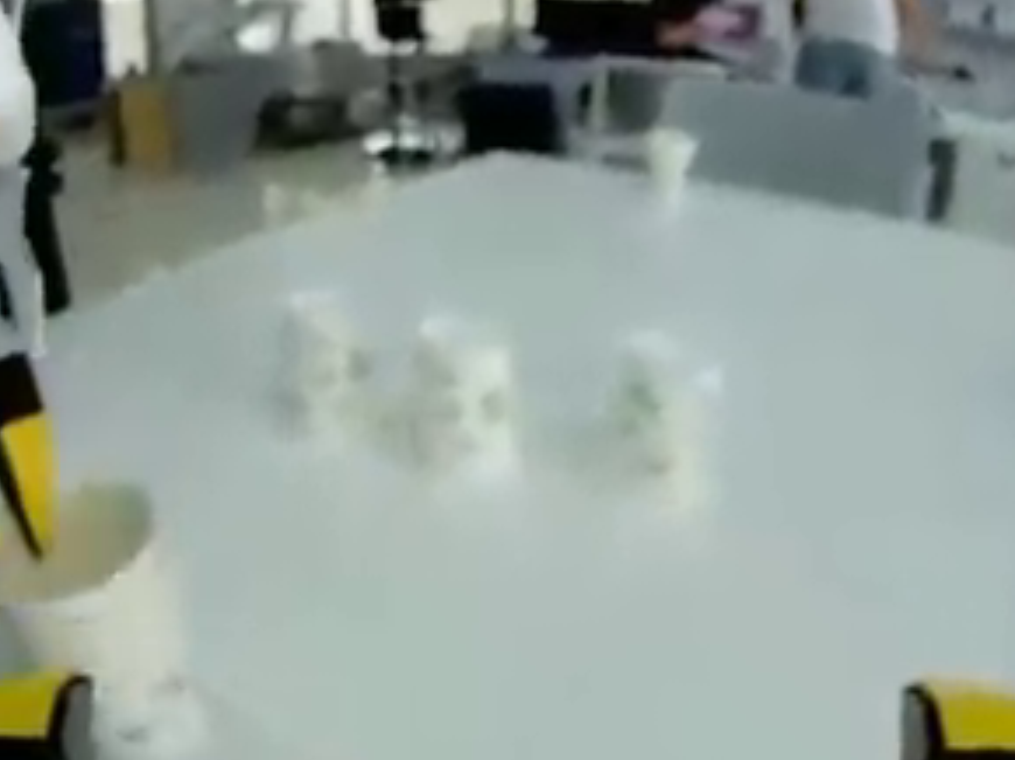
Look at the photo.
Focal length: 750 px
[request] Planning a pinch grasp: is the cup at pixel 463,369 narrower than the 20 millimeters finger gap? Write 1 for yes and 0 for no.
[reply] 0
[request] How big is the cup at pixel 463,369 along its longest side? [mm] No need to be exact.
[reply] 79 millimeters.
